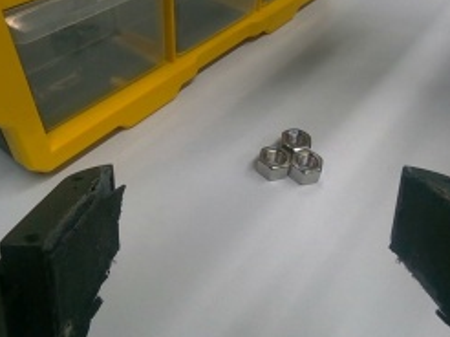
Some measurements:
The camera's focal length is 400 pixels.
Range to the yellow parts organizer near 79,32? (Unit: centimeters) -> 23.3
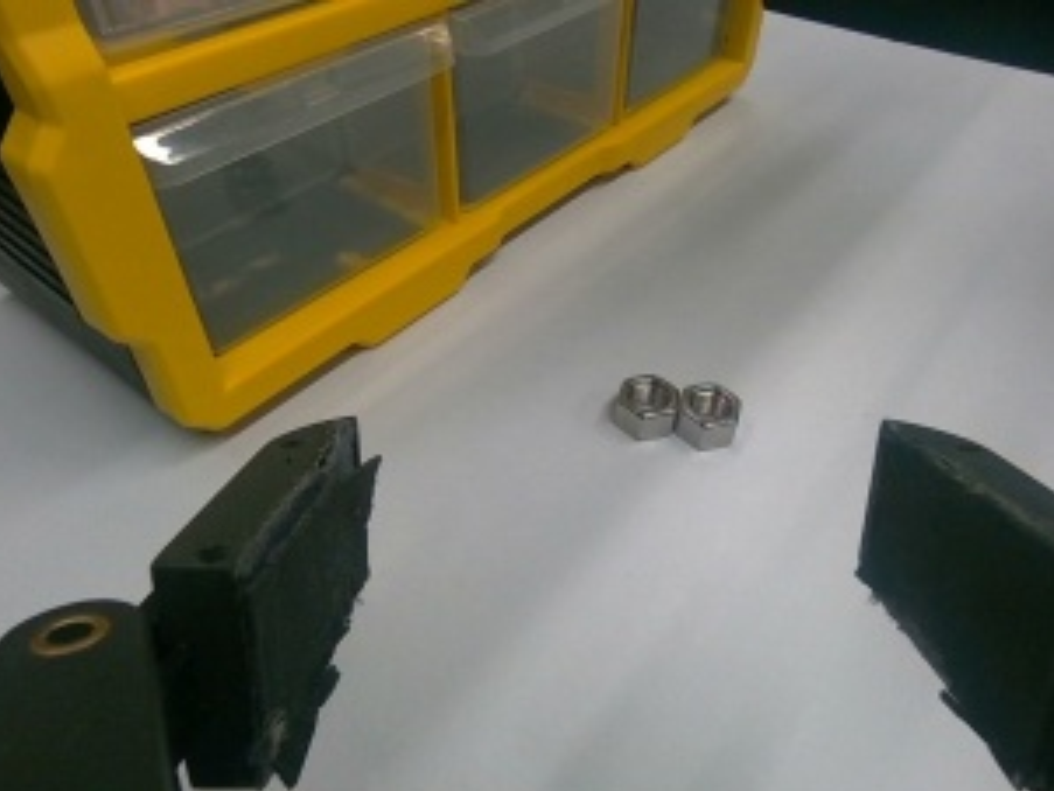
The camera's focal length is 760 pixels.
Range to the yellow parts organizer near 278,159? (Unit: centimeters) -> 23.7
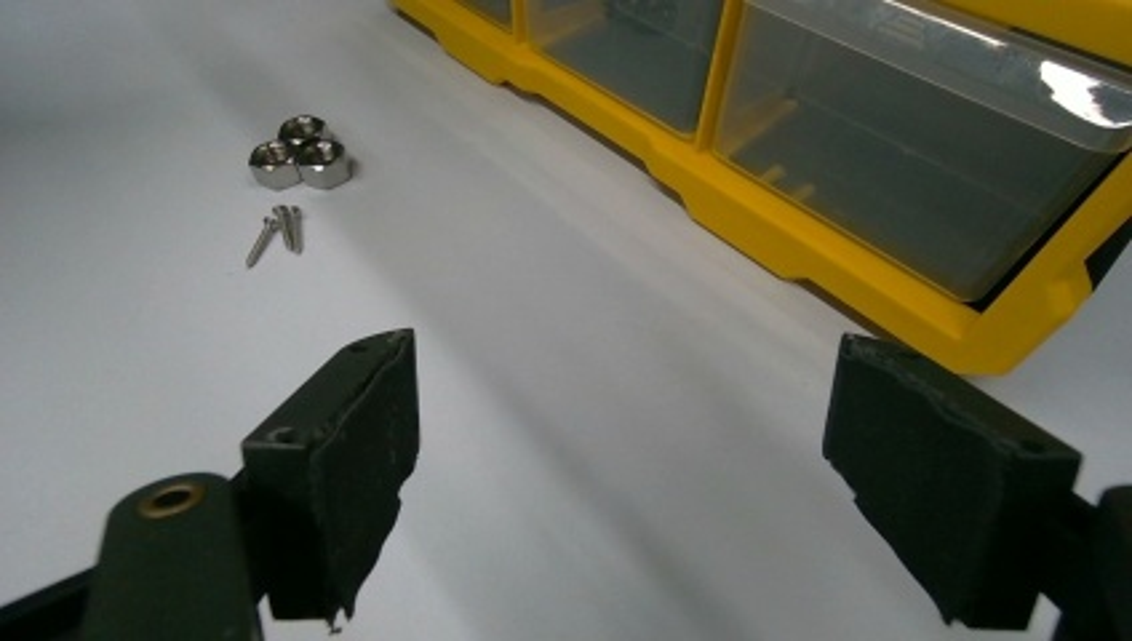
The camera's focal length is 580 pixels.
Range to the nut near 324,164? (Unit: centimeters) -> 25.8
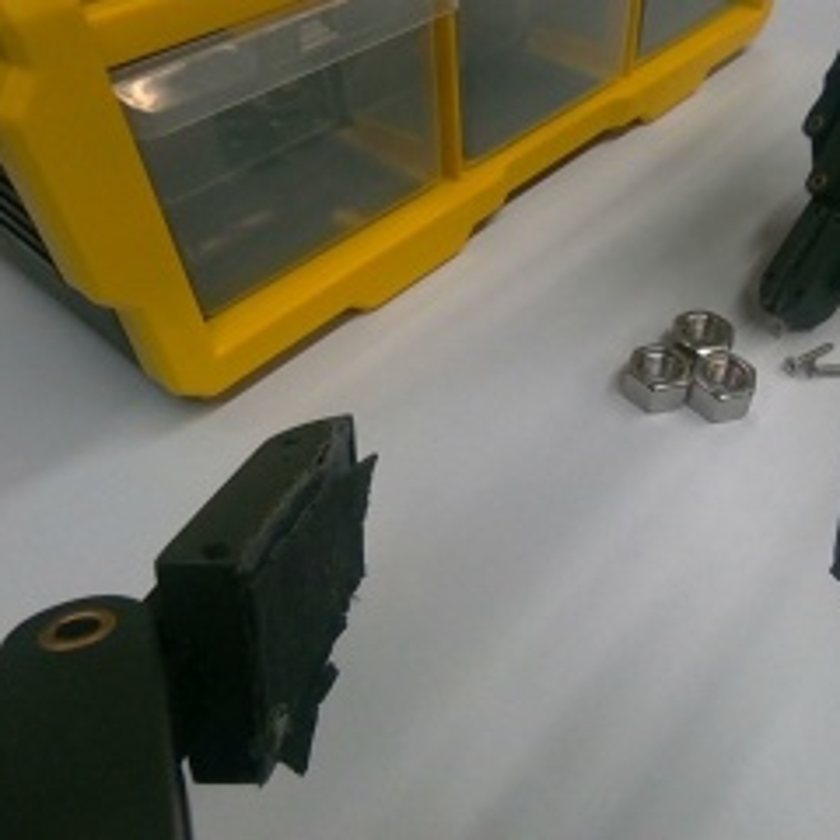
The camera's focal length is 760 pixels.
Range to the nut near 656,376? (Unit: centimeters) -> 26.1
